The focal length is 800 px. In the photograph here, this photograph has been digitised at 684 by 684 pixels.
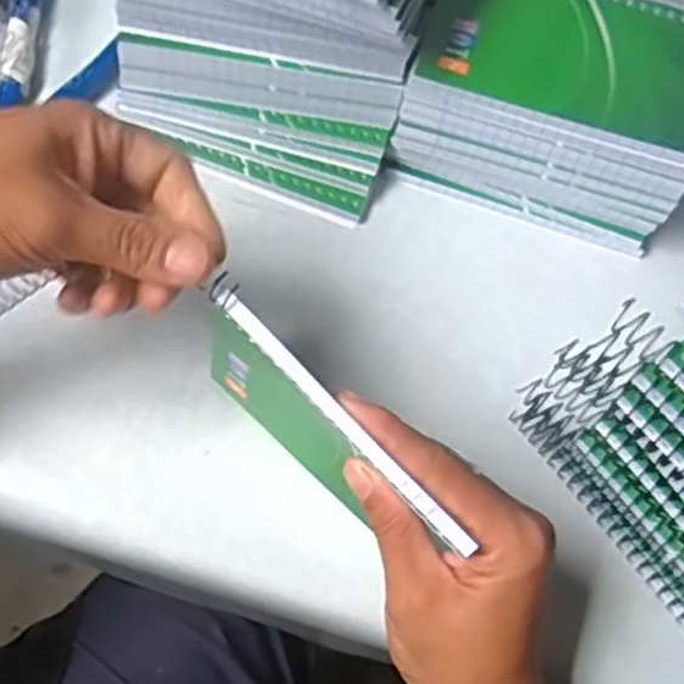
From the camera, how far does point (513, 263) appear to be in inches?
15.98

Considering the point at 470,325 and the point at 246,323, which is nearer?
the point at 246,323

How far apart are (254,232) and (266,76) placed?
0.227 ft

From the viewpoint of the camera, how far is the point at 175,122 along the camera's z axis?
405 millimetres

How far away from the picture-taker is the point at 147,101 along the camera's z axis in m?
0.40

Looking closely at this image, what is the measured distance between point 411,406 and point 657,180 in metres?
0.14

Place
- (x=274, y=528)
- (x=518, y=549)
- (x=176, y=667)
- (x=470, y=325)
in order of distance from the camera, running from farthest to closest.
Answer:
(x=176, y=667)
(x=470, y=325)
(x=274, y=528)
(x=518, y=549)

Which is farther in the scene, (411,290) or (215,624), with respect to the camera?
(215,624)

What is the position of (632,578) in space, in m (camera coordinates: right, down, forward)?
(0.121, 0.100, 0.337)

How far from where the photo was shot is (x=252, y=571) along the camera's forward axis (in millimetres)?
328

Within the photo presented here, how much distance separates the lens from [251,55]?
1.266ft

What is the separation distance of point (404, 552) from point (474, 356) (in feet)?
0.41

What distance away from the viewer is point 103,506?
0.34m

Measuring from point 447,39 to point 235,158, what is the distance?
110 mm

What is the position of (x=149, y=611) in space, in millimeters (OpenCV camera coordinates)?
(-118, 164, 465)

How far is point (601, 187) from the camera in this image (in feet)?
1.28

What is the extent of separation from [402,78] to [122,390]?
0.614 ft

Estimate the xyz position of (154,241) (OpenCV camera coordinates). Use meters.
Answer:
(-0.064, -0.033, 0.275)

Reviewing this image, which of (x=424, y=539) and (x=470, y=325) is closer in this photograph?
(x=424, y=539)

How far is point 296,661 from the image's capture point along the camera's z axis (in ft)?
1.71

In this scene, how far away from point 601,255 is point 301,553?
20.5 cm

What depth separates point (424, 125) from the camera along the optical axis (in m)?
0.39

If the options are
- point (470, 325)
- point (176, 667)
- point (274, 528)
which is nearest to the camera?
point (274, 528)
